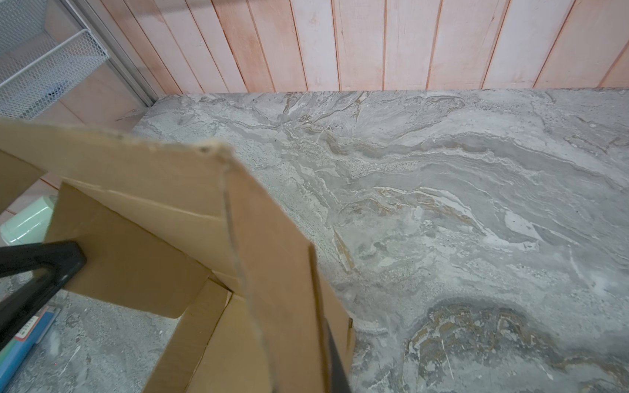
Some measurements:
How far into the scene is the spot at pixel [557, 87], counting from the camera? Roughly 357 mm.
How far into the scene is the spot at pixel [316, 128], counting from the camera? Roughly 409 mm.
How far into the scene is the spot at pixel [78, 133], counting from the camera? Roughly 70 mm.
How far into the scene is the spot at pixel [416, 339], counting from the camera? Roughly 230 mm.
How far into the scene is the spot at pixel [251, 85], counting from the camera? Roughly 509 mm.
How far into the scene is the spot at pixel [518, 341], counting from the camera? Roughly 216 mm.
